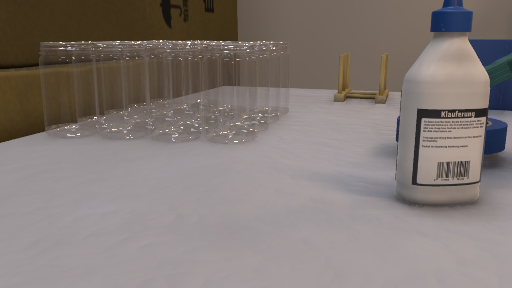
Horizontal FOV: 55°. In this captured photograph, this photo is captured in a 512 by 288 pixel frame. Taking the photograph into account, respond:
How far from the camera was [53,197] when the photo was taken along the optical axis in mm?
399

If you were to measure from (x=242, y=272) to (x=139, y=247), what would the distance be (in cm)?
7.3

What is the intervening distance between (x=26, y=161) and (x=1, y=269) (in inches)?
10.26

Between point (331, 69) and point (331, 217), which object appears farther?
point (331, 69)

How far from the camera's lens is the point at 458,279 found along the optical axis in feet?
0.877

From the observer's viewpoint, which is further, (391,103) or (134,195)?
(391,103)

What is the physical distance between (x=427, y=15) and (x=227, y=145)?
1610mm

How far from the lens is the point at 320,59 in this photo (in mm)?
2101

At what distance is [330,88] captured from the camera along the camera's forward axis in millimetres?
2113

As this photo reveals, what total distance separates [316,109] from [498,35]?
134.0 cm

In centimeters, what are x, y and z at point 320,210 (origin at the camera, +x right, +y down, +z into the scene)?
(4.9, 5.1, 37.2)

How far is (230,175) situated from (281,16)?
1753 millimetres

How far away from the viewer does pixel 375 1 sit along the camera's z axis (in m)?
1.987

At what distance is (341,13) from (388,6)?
0.190 m

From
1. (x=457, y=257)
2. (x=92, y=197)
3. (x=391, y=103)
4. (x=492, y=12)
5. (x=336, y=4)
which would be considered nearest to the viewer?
(x=457, y=257)

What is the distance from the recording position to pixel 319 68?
2.110 meters

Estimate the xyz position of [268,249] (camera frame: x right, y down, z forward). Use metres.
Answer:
(0.008, 0.066, 0.304)

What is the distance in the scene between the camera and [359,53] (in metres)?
2.047

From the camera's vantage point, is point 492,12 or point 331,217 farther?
point 492,12

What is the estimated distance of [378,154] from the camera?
54.9 centimetres

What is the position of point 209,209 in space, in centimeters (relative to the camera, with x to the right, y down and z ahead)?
(-3.6, 5.0, 37.3)

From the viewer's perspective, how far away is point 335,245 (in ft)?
1.017

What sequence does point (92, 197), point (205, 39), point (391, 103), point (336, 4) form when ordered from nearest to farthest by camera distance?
point (92, 197) → point (391, 103) → point (205, 39) → point (336, 4)
